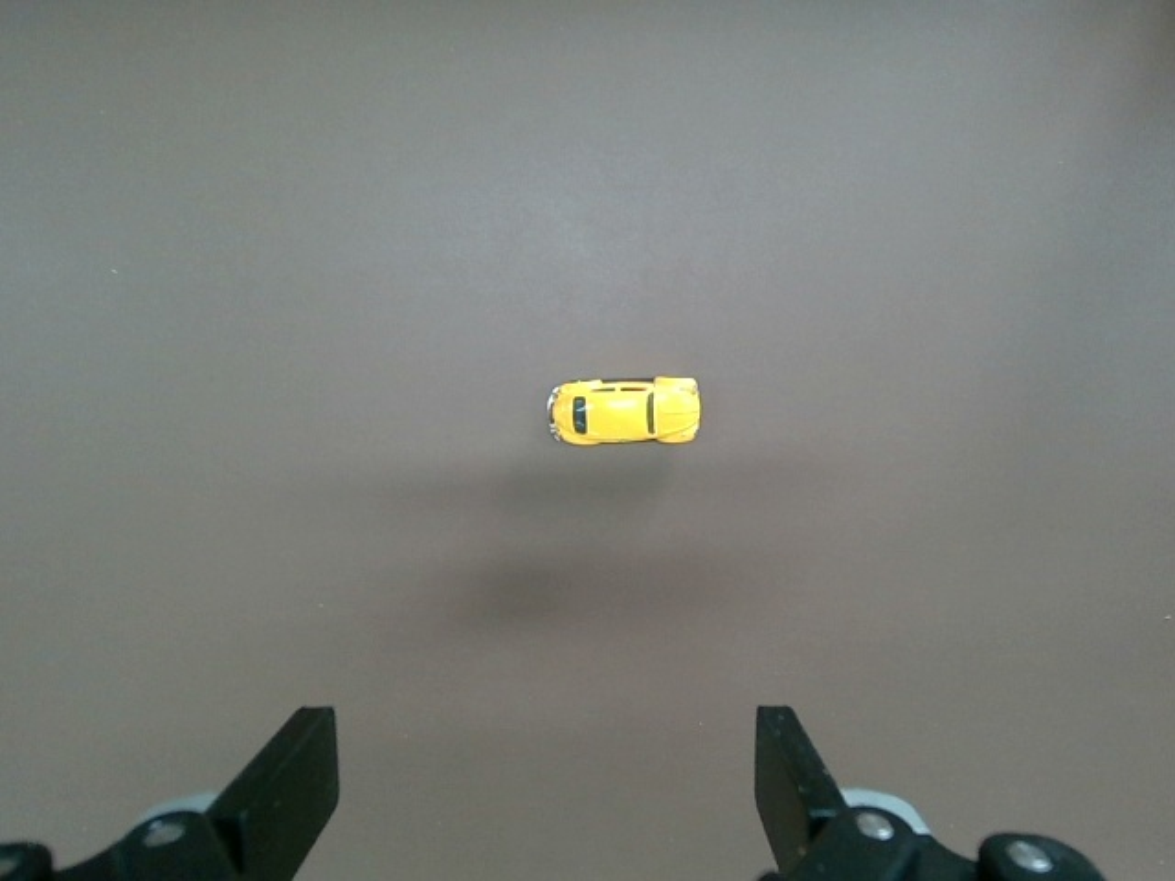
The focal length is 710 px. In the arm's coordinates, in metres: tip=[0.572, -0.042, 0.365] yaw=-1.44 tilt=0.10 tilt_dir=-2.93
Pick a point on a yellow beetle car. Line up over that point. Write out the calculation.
Yellow beetle car: at (590, 412)
Spot straight below the gripper: (574, 443)
Error right in the picture ≈ 0.011 m
Error up in the picture ≈ 0.025 m
Picture right, in the arm's axes = (cos(yaw), sin(yaw)) = (cos(-1.44), sin(-1.44)) = (0.130, -0.991)
Picture up, in the arm's axes = (-sin(yaw), cos(yaw)) = (0.991, 0.130)
Move = error right × picture right + error up × picture up = 0.011 × (0.130, -0.991) + 0.025 × (0.991, 0.130) = (0.026, -0.008) m
New position = tip + move = (0.572, -0.042) + (0.026, -0.008) = (0.598, -0.050) m
Length of the move = √(0.026² + (-0.008)²) = 0.027 m
Lined up before the move (within 0.02 m)? 0.027 ≥ 0.02, so no
